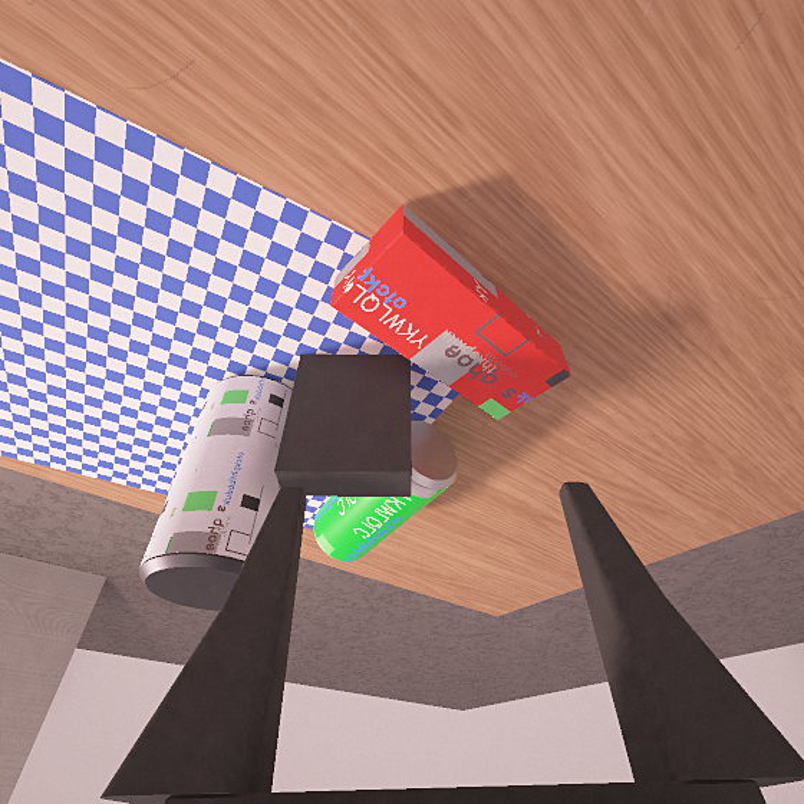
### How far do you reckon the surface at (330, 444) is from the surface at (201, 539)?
approx. 7.2 cm

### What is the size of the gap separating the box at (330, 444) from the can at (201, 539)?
approx. 1.0 cm

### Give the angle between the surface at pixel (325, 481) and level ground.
approx. 0 degrees

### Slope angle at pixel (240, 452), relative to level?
approx. 90 degrees

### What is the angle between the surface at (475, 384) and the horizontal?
approx. 0 degrees

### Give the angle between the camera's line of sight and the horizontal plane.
approx. 42 degrees

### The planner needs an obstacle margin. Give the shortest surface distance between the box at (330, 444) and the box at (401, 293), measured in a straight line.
approx. 1.3 cm

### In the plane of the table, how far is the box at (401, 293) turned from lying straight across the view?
approx. 42 degrees

